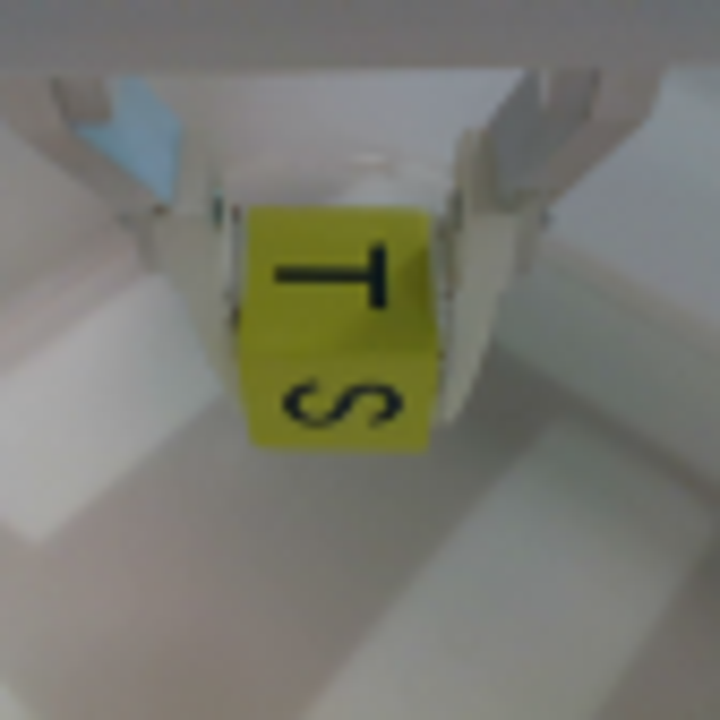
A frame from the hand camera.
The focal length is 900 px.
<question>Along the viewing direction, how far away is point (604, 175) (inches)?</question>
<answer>I'd say 11.5 inches.</answer>
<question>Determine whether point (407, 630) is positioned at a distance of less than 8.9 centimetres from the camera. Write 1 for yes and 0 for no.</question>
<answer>0</answer>
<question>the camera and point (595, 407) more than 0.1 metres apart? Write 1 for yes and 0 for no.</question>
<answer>1</answer>
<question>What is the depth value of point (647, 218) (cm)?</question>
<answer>Estimated at 28.6 centimetres.</answer>
